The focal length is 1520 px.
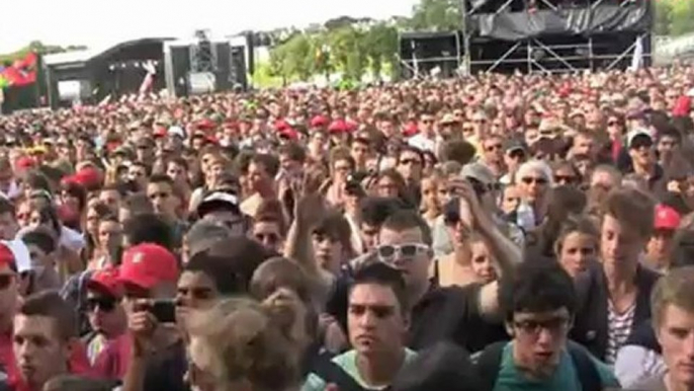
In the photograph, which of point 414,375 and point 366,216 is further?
point 366,216

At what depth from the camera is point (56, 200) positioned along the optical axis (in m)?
10.2

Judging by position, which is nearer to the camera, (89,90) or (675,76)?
(675,76)

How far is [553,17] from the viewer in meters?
33.5

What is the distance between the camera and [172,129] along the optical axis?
729 inches

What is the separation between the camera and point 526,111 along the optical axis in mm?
17828

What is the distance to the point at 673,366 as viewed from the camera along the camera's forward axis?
13.4 ft

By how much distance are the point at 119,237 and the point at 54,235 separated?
16.4 inches

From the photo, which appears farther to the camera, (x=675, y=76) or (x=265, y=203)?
(x=675, y=76)

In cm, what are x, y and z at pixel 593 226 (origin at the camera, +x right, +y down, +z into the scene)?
(98, 12, 605)

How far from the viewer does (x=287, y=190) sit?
9273mm

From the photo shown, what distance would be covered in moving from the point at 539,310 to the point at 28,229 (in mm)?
3963

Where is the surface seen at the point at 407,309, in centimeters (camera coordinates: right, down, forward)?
(20, 37, 496)

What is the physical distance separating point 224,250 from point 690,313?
1.89 metres

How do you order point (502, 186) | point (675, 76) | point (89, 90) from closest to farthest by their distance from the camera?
point (502, 186) < point (675, 76) < point (89, 90)

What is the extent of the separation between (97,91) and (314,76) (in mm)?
9843

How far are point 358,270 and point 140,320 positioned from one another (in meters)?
0.78

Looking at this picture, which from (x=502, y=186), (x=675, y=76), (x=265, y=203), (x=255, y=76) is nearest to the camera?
(x=265, y=203)

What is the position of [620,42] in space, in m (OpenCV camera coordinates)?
(6.08, -3.41, 33.88)

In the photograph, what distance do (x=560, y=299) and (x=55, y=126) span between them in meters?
22.2

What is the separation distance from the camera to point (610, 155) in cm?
1090

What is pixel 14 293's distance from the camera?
225 inches

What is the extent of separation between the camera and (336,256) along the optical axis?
663 cm
